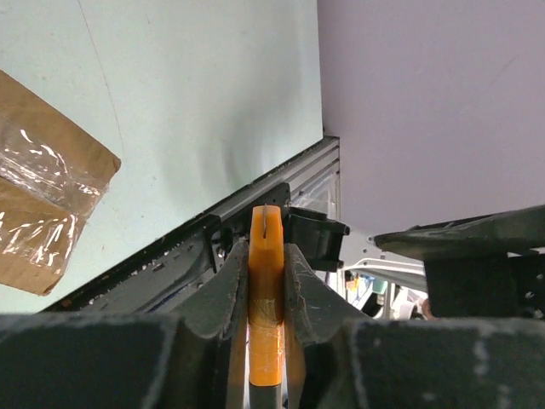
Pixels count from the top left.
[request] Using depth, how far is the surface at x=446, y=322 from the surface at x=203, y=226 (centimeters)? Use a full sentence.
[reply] The straight-line distance between the surface at x=446, y=322 and the surface at x=203, y=226 is 46.9 cm.
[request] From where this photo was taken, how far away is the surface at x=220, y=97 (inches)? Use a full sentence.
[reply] Looking through the camera, the surface at x=220, y=97 is about 18.8 in away.
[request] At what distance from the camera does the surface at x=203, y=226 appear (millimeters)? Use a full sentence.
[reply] The camera is separated from the surface at x=203, y=226 by 490 mm.
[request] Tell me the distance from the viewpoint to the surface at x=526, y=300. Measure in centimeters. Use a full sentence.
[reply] Measured from the camera, the surface at x=526, y=300 is 21.2 cm away.
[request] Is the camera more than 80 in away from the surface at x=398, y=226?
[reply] No
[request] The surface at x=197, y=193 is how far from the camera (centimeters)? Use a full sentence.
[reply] The surface at x=197, y=193 is at a depth of 47.5 cm.
